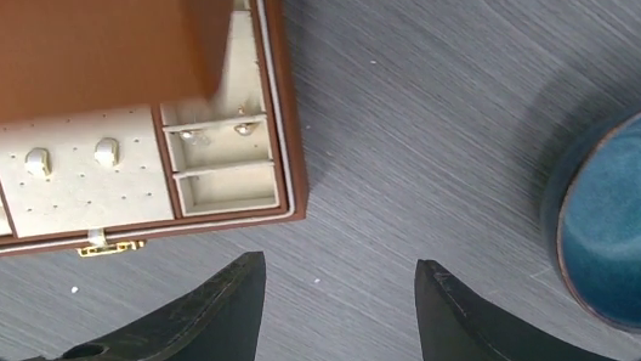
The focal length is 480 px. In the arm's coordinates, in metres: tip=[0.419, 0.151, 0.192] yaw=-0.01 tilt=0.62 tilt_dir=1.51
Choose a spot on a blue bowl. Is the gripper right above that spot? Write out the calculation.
Blue bowl: at (637, 204)
Going straight down, the gripper lands at: (332, 172)
Error right in the image: about 0.207 m
Error up in the image: about -0.020 m
Image right, in the arm's axes = (cos(yaw), sin(yaw)) = (cos(-0.01), sin(-0.01)) = (1.000, -0.010)
Image up, in the arm's axes = (-sin(yaw), cos(yaw)) = (0.010, 1.000)
Move = error right * image right + error up * image up = 0.207 * (1.000, -0.010) + (-0.020) * (0.010, 1.000) = (0.207, -0.022) m
Goal = tip + move = (0.419, 0.151) + (0.207, -0.022) = (0.626, 0.129) m
Length of the move = sqrt(0.207^2 + (-0.022)^2) = 0.208 m
Lined up (within 0.02 m)? 0.208 >= 0.02, so no
